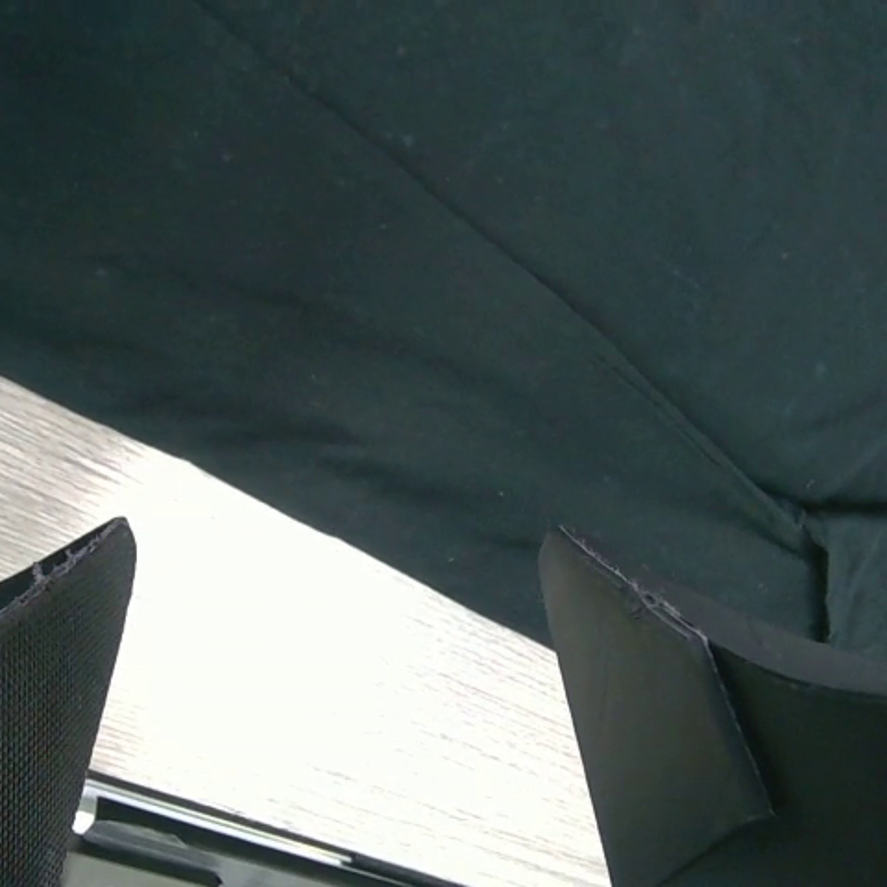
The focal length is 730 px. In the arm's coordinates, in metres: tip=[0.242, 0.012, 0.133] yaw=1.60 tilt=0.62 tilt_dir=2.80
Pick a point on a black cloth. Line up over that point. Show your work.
Black cloth: at (466, 278)
Going straight down, the gripper lands at: (261, 401)
Gap right in the picture ≈ 0.075 m
Gap up in the picture ≈ 0.042 m
Picture right, in the arm's axes = (cos(yaw), sin(yaw)) = (cos(1.60), sin(1.60)) = (-0.029, 1.000)
Picture up, in the arm's axes = (-sin(yaw), cos(yaw)) = (-1.000, -0.029)
Move = gap right × picture right + gap up × picture up = 0.075 × (-0.029, 1.000) + 0.042 × (-1.000, -0.029) = (-0.044, 0.074) m
New position = tip + move = (0.242, 0.012) + (-0.044, 0.074) = (0.198, 0.086) m
Length of the move = √((-0.044)² + 0.074²) = 0.086 m
Lined up to begin with (within 0.02 m)? 0.086 ≥ 0.02, so no
